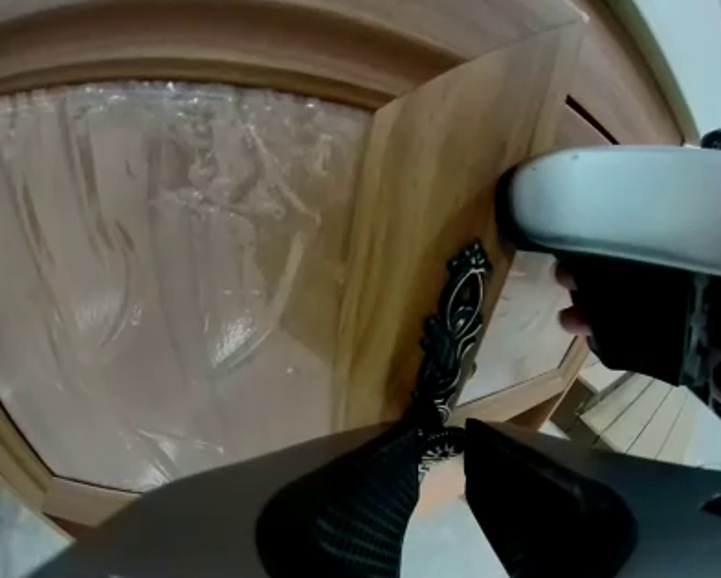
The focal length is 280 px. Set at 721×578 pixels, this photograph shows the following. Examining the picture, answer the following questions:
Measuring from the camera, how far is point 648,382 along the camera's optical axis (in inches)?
28.28

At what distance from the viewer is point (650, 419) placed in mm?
552

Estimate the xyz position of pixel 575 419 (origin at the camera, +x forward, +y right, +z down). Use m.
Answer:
(0.608, 0.602, 0.397)

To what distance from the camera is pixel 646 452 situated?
0.449 metres

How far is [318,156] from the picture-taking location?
88 mm

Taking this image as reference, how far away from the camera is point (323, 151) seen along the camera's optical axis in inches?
3.44

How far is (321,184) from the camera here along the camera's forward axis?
0.303 ft

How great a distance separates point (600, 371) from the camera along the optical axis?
621 mm

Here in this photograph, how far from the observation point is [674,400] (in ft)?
2.029

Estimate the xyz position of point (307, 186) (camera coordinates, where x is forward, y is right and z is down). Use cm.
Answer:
(9.2, -1.9, -3.4)

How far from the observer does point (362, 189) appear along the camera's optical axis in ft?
0.310
